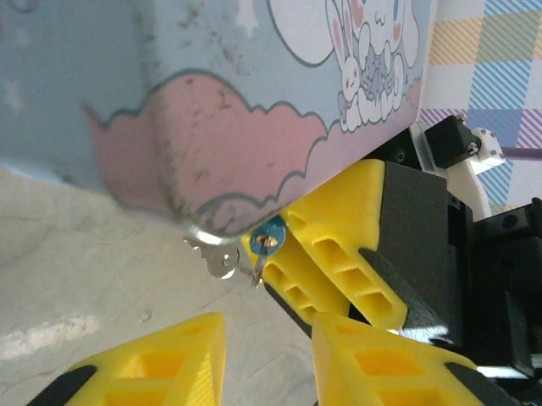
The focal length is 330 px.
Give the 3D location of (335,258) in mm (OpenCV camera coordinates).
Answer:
(22, 18, 108)

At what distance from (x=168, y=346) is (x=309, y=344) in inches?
10.20

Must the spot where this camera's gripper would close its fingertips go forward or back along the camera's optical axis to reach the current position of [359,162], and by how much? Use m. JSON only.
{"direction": "forward", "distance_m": 0.018}

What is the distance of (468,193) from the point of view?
15.9 cm

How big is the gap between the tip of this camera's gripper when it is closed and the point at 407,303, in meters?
0.043

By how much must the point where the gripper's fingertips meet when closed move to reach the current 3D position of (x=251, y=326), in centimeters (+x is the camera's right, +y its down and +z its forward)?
(-1.0, 4.2, 11.7)

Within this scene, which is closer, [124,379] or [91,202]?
[124,379]

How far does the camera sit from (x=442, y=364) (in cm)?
6.3

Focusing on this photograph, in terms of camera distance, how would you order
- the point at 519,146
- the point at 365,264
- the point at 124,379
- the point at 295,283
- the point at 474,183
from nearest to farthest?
the point at 124,379 < the point at 365,264 < the point at 295,283 < the point at 474,183 < the point at 519,146

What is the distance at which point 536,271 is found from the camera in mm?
106

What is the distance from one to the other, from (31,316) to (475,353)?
5.42 inches

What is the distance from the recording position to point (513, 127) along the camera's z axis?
609 millimetres

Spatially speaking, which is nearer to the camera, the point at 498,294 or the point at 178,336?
the point at 178,336

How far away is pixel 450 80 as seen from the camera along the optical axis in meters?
0.663

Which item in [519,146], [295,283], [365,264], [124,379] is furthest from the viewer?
[519,146]

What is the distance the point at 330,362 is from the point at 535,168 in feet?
2.338

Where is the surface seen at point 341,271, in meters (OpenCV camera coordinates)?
(0.025, 0.022, 0.110)

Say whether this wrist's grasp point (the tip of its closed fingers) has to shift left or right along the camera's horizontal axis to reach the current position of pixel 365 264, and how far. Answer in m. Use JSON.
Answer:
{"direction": "right", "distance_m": 0.029}

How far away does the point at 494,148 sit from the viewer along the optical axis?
0.174 metres

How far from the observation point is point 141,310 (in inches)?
5.27

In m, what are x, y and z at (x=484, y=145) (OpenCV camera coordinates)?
(0.113, -0.031, 0.171)

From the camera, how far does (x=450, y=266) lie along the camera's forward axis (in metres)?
0.115

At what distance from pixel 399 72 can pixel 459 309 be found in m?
0.085

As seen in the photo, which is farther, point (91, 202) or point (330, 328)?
point (91, 202)

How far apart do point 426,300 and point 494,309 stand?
0.096 ft

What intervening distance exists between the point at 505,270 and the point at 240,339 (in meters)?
0.144

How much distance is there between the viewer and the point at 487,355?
0.333 ft
